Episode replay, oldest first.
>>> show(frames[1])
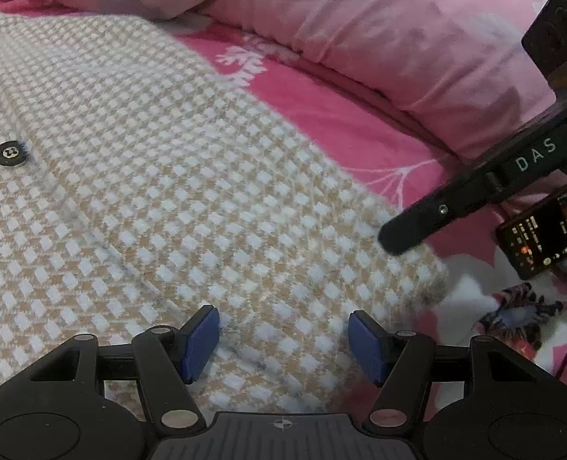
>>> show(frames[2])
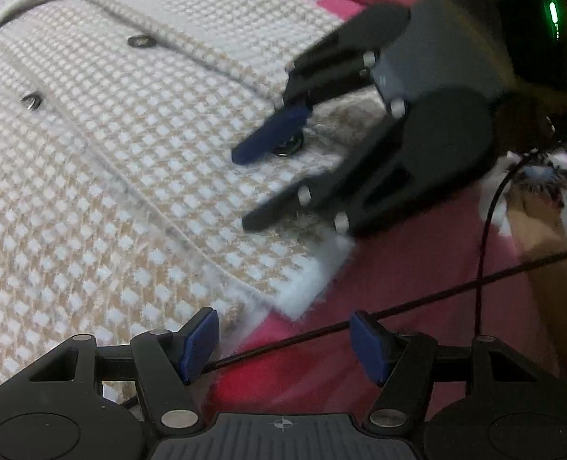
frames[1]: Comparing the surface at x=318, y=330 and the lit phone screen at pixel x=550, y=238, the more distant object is the lit phone screen at pixel x=550, y=238.
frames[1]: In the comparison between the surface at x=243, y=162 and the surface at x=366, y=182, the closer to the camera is the surface at x=243, y=162.
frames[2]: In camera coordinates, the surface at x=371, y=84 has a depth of 6.9 inches.
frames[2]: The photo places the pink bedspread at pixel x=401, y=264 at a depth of 8.8 inches.
